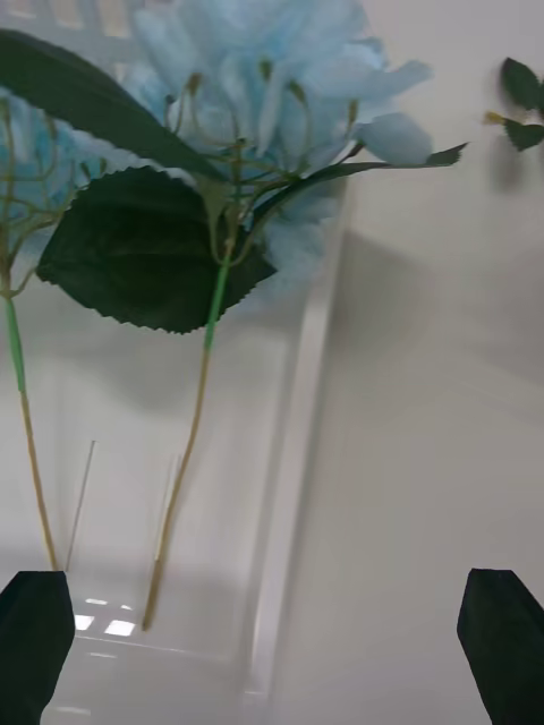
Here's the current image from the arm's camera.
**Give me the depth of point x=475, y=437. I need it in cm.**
28.2cm from the camera.

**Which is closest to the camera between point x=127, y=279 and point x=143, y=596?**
Point x=127, y=279 is nearer the lens.

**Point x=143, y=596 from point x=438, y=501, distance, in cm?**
Straight line: 18.4cm.

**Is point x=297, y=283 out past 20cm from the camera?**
yep

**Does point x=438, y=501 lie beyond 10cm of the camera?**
yep

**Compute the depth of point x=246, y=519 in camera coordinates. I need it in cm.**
Close to 25.8cm.

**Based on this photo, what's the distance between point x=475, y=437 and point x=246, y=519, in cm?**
Roughly 15.3cm in a straight line.

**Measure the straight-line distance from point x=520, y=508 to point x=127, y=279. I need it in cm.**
It's about 27.0cm.

